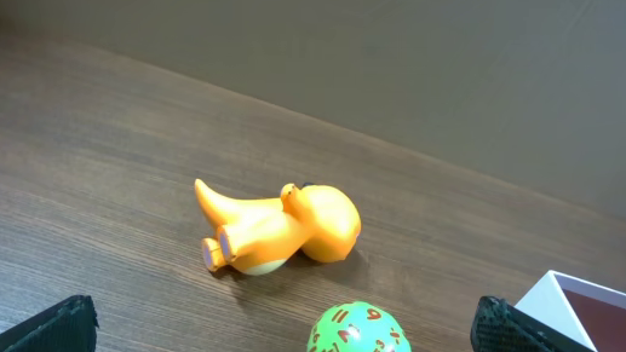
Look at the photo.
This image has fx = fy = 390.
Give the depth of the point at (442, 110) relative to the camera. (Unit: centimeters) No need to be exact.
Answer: Approx. 61 cm
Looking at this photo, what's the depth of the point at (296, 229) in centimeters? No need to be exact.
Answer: Approx. 31 cm
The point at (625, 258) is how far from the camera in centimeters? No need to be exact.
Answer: Approx. 57 cm
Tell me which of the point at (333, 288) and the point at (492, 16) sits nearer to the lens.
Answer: The point at (333, 288)
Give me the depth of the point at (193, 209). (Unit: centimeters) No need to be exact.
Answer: Approx. 37 cm
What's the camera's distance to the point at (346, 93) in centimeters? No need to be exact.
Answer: Approx. 61 cm
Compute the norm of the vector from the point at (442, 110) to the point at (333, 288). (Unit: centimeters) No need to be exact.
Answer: Approx. 38 cm
